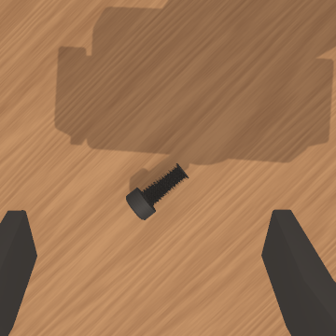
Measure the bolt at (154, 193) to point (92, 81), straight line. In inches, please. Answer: 2.8 in
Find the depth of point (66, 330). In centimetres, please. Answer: 18.3 cm
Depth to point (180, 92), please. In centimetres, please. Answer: 18.7 cm
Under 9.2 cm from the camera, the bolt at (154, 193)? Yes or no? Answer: No
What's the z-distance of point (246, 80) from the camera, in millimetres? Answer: 186 mm
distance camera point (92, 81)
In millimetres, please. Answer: 189 mm
